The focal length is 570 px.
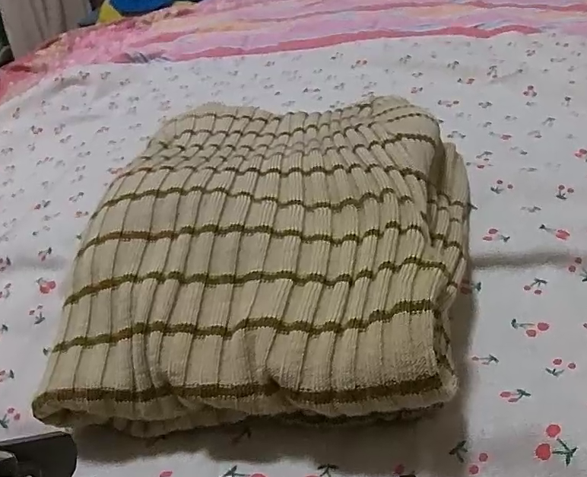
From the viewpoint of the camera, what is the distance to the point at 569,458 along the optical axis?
0.591 ft

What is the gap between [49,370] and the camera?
232 millimetres

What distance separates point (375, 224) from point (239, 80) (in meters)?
0.454

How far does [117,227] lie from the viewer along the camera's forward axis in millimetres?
267

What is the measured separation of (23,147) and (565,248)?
556 millimetres

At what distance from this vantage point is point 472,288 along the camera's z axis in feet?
0.926

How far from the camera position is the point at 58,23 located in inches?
86.66

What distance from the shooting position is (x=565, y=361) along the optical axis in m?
0.232

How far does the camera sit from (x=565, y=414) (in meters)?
0.198

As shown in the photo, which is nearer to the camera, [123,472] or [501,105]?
[123,472]

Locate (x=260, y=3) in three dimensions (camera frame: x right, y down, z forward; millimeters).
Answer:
(-76, -525, 1184)

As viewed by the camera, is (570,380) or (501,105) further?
(501,105)

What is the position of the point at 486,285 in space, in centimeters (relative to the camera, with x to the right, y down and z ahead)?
(9.9, 2.2, 28.1)

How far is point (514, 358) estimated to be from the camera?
23.7 centimetres

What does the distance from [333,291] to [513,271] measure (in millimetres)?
122

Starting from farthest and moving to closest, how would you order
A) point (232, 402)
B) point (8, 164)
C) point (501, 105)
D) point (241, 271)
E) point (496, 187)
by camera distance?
point (8, 164) > point (501, 105) > point (496, 187) > point (241, 271) > point (232, 402)

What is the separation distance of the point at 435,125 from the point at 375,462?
0.682ft

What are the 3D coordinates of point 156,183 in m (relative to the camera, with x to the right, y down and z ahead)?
(-0.070, -0.030, 0.286)

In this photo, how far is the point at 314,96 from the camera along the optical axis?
1.834 feet

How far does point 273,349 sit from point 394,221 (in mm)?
77

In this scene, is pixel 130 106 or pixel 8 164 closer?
pixel 8 164

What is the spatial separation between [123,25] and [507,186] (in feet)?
3.722

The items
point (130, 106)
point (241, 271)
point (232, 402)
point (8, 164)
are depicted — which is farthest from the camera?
point (130, 106)
